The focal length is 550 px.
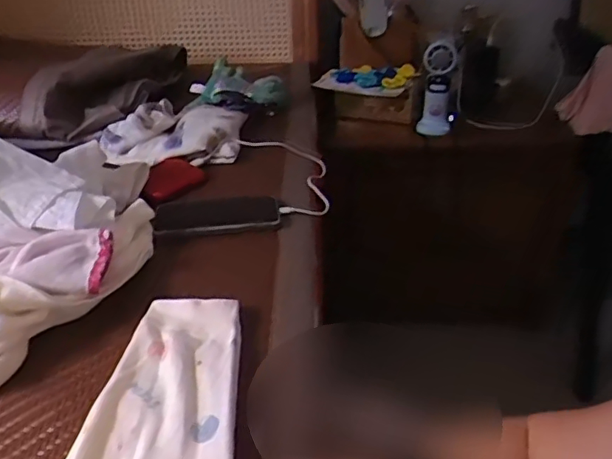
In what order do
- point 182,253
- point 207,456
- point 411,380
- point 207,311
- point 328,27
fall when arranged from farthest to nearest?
point 411,380
point 328,27
point 182,253
point 207,311
point 207,456

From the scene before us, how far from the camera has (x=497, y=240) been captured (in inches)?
47.67

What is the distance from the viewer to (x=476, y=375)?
1.344 meters

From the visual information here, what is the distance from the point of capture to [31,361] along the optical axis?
51.8cm

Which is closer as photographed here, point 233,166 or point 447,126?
point 233,166

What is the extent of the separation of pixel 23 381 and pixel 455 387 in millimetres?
1078

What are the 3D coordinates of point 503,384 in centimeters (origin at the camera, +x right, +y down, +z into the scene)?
(48.3, 38.1, 135.2)

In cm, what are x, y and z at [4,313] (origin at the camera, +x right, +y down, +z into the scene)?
(-26.6, 7.4, 48.7)

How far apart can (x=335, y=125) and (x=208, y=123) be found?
33.5 centimetres

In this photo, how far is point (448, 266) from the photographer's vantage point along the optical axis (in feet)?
4.077

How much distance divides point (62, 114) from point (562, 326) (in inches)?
46.04

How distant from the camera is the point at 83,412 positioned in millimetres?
463

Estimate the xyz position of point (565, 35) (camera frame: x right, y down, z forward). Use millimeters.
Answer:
(518, -387, 1103)

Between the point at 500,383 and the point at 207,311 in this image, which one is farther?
the point at 500,383

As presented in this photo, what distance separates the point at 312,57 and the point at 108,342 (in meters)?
0.895

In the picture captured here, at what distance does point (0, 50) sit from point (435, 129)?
3.381ft

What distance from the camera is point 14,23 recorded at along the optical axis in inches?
51.73

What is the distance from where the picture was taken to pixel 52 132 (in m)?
0.913

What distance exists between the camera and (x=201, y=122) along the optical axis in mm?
898

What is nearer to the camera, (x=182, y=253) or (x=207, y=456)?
(x=207, y=456)

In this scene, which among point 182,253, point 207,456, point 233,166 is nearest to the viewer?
point 207,456

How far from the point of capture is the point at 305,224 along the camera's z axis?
2.399ft

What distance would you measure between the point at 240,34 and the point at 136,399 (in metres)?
0.974
